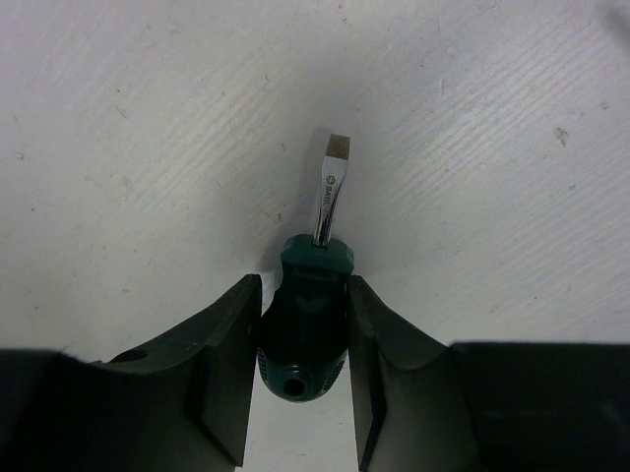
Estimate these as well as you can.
> Which is closer to where the photo was taken from, the spot at column 223, row 371 or the spot at column 267, row 20?
the spot at column 223, row 371
> For this photo, is the spot at column 416, row 436 or the spot at column 607, row 302 closer to the camera?
the spot at column 416, row 436
> Can you measure the spot at column 416, row 436 to the spot at column 267, row 20? Round it.
about 0.12 meters
> Tell me the distance between the camera and the spot at column 610, row 60. Round it.
about 0.12 meters
